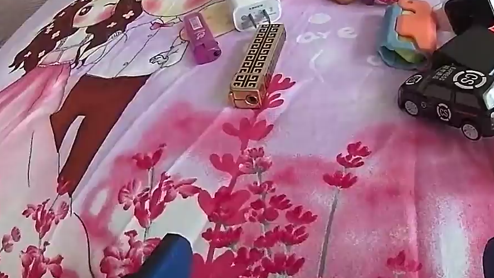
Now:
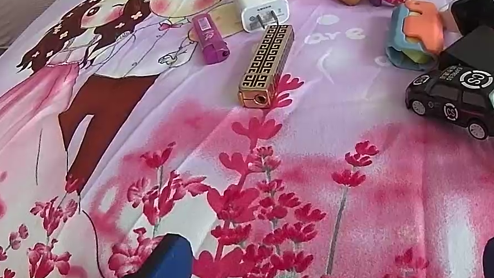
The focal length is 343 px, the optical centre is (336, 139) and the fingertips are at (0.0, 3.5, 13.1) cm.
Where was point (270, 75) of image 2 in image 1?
[261, 75]
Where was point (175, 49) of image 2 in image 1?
[166, 49]
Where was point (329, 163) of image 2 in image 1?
[321, 165]
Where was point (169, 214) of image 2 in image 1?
[160, 216]
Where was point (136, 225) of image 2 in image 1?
[127, 227]
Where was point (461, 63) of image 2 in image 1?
[454, 62]
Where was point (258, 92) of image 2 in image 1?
[250, 92]
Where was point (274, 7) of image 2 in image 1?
[266, 6]
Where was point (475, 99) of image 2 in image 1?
[468, 99]
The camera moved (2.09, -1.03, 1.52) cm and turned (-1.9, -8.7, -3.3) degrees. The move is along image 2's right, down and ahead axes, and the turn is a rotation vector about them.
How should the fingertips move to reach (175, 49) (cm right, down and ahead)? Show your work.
In image 1: (166, 49)
Lens distortion: too large to triangulate
Depth ~ 26.6 cm
Right of the camera ~ -13.9 cm
Down from the camera ~ -7.7 cm
From the fingertips = (right, down, depth) - fingertips = (-13.9, -7.7, 26.6) - (0.0, 3.5, 13.1) = (-13.9, -11.2, 13.5) cm
Would closing now pinch that exact spot? no
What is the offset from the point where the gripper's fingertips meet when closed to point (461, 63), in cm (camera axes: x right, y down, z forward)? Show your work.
In image 1: (454, 62)
Lens distortion: too large to triangulate
Depth ~ 20.1 cm
Right of the camera ~ 7.8 cm
Down from the camera ~ -4.8 cm
From the fingertips = (right, down, depth) - fingertips = (7.8, -4.8, 20.1) - (0.0, 3.5, 13.1) = (7.8, -8.3, 7.0) cm
Would closing now pinch that exact spot? no
